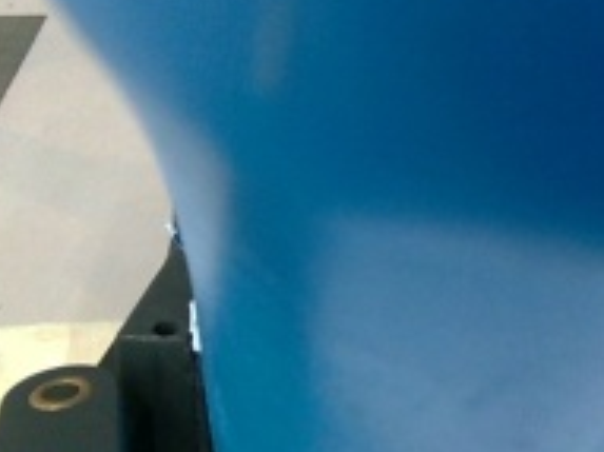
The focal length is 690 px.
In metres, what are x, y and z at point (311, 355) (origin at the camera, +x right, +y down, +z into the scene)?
(0.001, 0.011, 0.060)

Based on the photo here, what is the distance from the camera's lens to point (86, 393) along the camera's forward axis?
0.251ft

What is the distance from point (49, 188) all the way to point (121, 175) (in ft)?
0.494

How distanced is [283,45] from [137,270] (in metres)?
1.281

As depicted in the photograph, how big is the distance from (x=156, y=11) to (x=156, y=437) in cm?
5.2

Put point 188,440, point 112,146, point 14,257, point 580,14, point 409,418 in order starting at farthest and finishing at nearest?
1. point 112,146
2. point 14,257
3. point 188,440
4. point 409,418
5. point 580,14

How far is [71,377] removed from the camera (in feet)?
0.260

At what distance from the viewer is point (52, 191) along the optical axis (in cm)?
146.5

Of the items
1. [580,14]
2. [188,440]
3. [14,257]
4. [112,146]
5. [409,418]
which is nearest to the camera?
[580,14]

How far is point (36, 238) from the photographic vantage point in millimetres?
1375

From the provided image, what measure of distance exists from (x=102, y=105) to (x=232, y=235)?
1699mm

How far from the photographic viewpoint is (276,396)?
0.065 metres

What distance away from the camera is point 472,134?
4.5 centimetres

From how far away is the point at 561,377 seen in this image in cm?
5.6

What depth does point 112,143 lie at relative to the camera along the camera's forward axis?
61.51 inches

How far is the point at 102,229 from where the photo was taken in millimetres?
1372

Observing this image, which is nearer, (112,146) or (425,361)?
(425,361)

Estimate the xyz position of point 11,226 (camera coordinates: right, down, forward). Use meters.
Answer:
(-0.575, 0.000, 1.405)

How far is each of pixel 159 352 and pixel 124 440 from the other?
1.3cm

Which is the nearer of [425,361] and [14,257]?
[425,361]

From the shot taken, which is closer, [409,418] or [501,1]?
[501,1]

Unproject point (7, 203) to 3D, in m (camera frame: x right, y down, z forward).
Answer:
(-0.600, -0.045, 1.450)
